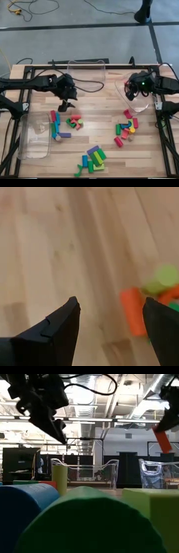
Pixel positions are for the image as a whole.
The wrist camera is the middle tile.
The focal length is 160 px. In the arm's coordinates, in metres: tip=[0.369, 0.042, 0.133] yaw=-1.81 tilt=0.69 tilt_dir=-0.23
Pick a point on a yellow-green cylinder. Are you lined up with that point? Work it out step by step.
Yellow-green cylinder: pixel (166, 275)
Where the gripper would land, going straight down: (104, 321)
Gap right in the image ≈ 0.075 m
Gap up in the image ≈ 0.048 m
Image right, in the arm's axes = (cos(yaw), sin(yaw)) = (cos(-1.81), sin(-1.81)) = (-0.237, -0.972)
Image up, in the arm's axes = (-sin(yaw), cos(yaw)) = (0.972, -0.237)
Move = gap right · image right + gap up · image up = 0.075 · (-0.237, -0.972) + 0.048 · (0.972, -0.237) = (0.029, -0.084) m
Target = tip + move = (0.369, 0.042) + (0.029, -0.084) = (0.398, -0.042) m
Distance to move = √(0.029² + (-0.084)²) = 0.089 m
Lined up (within 0.02 m)? 0.089 ≥ 0.02, so no
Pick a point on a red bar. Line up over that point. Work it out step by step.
Red bar: pixel (133, 312)
Where the gripper would land, going straight down: (104, 321)
Gap right in the image ≈ 0.038 m
Gap up in the image ≈ 0.009 m
Image right, in the arm's axes = (cos(yaw), sin(yaw)) = (cos(-1.81), sin(-1.81)) = (-0.237, -0.972)
Image up, in the arm's axes = (-sin(yaw), cos(yaw)) = (0.972, -0.237)
Move = gap right · image right + gap up · image up = 0.038 · (-0.237, -0.972) + 0.009 · (0.972, -0.237) = (0.000, -0.039) m
Target = tip + move = (0.369, 0.042) + (0.000, -0.039) = (0.369, 0.003) m
Distance to move = √(0.000² + (-0.039)²) = 0.039 m
Lined up to begin with (within 0.02 m)? 0.039 ≥ 0.02, so no
